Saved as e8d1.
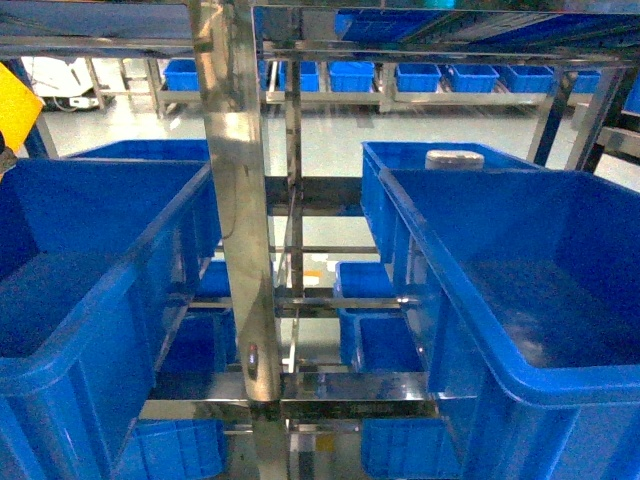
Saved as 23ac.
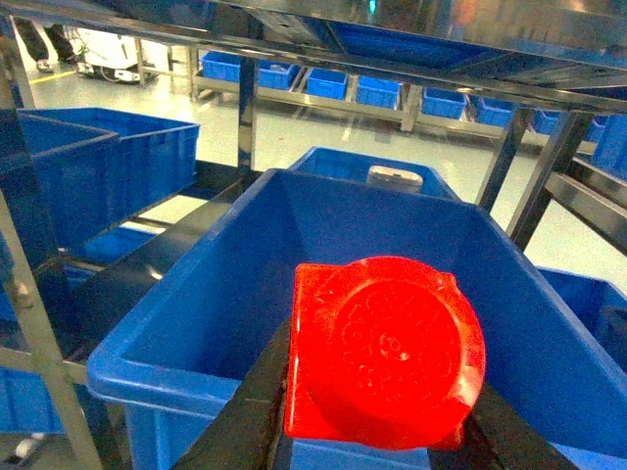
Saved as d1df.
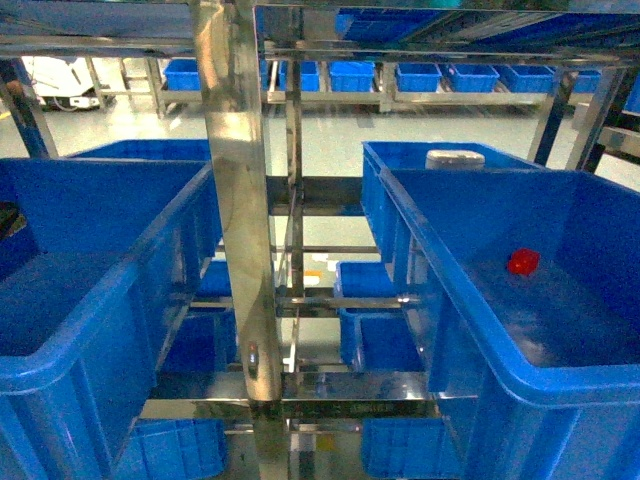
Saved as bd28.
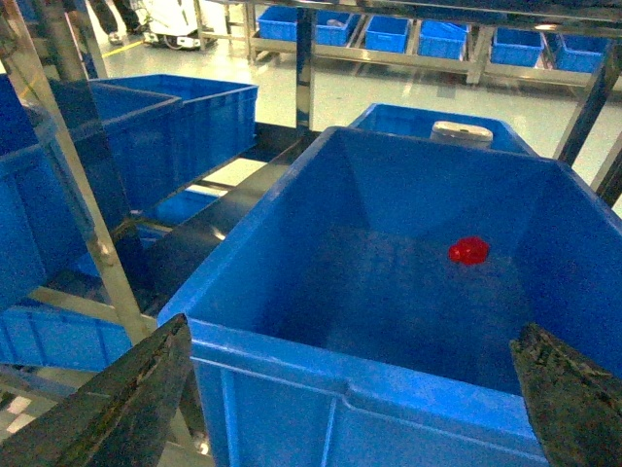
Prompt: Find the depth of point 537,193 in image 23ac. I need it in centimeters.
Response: 96.8

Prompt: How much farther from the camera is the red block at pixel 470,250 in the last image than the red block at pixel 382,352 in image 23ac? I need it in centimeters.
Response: 54.7

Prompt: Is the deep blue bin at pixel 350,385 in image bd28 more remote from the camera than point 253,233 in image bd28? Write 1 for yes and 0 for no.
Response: 0

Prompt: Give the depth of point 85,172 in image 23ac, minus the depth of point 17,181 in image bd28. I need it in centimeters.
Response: 20.1

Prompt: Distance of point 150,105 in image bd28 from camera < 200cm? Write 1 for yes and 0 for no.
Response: 1

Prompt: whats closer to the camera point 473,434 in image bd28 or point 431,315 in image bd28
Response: point 473,434 in image bd28

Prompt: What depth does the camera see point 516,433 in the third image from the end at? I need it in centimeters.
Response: 6.3

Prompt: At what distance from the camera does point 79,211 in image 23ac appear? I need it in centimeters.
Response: 63.7

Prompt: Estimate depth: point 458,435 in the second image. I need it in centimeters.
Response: 6.7

